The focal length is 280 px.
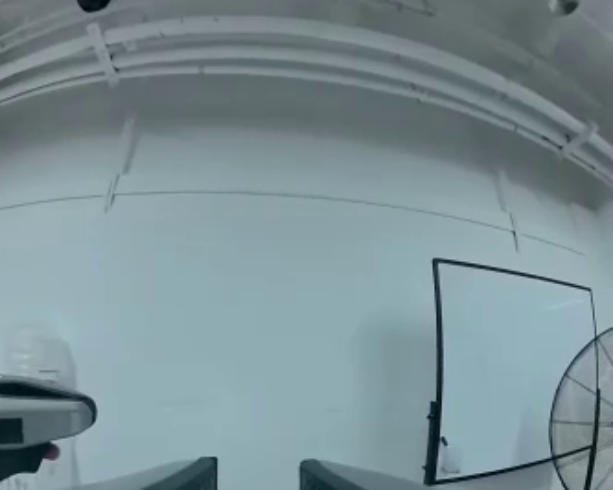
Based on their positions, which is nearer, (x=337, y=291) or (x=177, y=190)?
(x=337, y=291)

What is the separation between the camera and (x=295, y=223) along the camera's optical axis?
1.48 meters

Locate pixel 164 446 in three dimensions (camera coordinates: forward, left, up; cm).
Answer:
(91.5, 63.0, -87.5)

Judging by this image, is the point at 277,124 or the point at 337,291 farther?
the point at 277,124

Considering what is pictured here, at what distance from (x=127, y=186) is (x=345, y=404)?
5.446 ft

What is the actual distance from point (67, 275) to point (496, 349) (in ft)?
6.98

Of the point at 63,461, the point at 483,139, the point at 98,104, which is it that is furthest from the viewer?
the point at 483,139

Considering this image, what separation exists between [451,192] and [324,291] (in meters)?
1.10

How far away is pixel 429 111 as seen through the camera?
209.5 cm

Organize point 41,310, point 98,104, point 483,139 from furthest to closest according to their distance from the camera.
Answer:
1. point 483,139
2. point 98,104
3. point 41,310

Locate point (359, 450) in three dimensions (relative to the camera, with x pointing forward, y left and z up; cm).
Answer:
(103.8, -27.7, -90.8)

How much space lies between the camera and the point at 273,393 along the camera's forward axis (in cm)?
110.0

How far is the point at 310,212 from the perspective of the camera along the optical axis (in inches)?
59.80

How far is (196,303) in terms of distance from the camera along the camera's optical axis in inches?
48.35

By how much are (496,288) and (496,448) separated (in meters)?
0.68

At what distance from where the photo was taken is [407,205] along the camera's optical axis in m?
1.64

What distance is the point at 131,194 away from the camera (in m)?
1.45

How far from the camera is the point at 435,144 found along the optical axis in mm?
1939

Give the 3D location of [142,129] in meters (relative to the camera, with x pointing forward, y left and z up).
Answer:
(1.686, 1.035, 0.818)

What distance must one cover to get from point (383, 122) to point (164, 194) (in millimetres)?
1484

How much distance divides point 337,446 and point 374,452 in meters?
0.18

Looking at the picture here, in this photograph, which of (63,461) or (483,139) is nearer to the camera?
(63,461)

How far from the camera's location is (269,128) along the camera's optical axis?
69.96 inches
